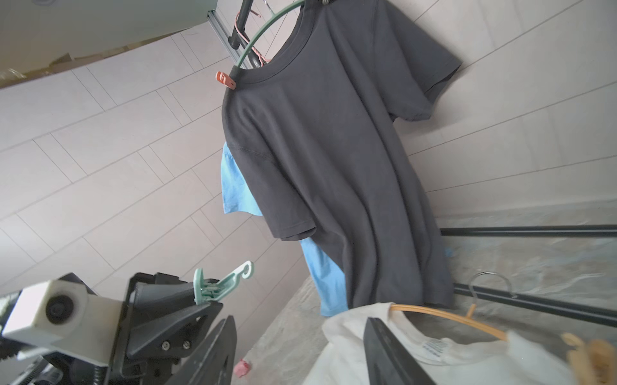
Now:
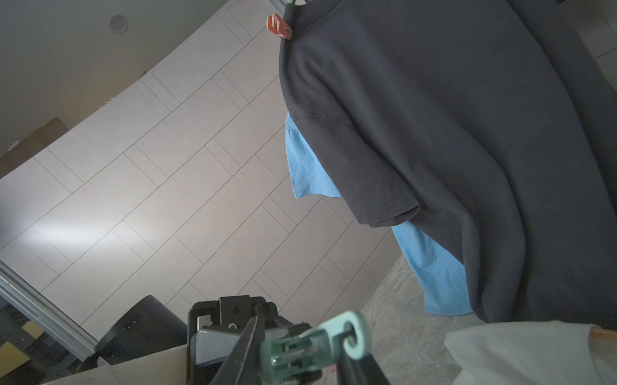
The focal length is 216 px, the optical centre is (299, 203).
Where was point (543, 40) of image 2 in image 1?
[383, 137]
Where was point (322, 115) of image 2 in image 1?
[252, 149]
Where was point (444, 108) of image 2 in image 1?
[334, 163]
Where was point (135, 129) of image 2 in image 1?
[54, 119]
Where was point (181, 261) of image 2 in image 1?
[86, 266]
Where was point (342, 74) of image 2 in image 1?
[270, 124]
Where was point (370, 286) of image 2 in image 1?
[284, 300]
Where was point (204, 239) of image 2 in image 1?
[120, 245]
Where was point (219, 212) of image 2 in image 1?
[142, 218]
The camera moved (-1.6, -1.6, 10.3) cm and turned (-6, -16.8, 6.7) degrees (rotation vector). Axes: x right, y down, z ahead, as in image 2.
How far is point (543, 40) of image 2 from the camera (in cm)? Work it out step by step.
Same point in image 1: (383, 137)
Lens distortion: small, but non-square pixels can throw off triangulation
Depth ≈ 25.5 cm
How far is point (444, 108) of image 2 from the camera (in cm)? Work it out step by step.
Same point in image 1: (334, 163)
Lens distortion: small
Corrected for the turn = (334, 163) rotated by (6, 16.8, -6.7) degrees = (399, 125)
Shift in x = 399 - 444 = -45 px
Pixels from centre = 399 - 299 = 100 px
Depth = (focal length · move right - pixels from centre · move ahead) / shift = (216 · (-1.6) - 100 · 10.3) / (-45) = (-345.6 - 1030) / (-45) = -1375.6 / (-45) = 30.6 cm
